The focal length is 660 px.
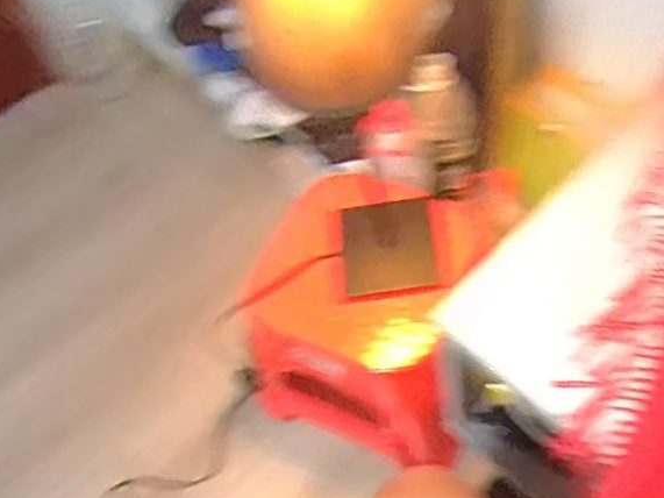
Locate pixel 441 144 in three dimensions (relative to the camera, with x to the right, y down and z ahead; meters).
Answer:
(0.159, -0.150, 0.951)

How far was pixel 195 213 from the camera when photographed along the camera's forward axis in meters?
1.27

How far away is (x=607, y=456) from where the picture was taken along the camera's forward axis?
1.498 ft

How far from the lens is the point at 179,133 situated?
1.31m

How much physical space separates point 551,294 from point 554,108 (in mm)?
479

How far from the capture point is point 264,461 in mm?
931

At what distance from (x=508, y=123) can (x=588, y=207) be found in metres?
0.43

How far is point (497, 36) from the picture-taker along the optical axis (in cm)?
90.4

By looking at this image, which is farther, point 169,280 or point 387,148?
point 169,280

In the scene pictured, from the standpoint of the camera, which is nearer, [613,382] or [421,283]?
[613,382]

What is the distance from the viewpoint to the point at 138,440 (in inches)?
39.34

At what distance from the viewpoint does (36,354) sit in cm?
114.9

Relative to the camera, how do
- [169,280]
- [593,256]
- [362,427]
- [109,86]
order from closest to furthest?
[593,256]
[362,427]
[169,280]
[109,86]

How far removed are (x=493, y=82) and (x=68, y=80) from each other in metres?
0.86

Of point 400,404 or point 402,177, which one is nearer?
point 400,404

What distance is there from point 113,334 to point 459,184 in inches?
24.85

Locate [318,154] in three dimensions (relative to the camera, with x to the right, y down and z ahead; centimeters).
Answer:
(-2.0, -15.6, 111.1)

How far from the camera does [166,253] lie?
4.121 ft

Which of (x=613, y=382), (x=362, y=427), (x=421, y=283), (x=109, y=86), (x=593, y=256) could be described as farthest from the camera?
(x=109, y=86)

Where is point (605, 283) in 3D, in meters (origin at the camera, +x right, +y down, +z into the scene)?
(0.229, 0.028, 0.527)

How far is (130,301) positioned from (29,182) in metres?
0.33

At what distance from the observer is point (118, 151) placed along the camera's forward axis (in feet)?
4.33

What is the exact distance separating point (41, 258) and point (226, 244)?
1.091ft
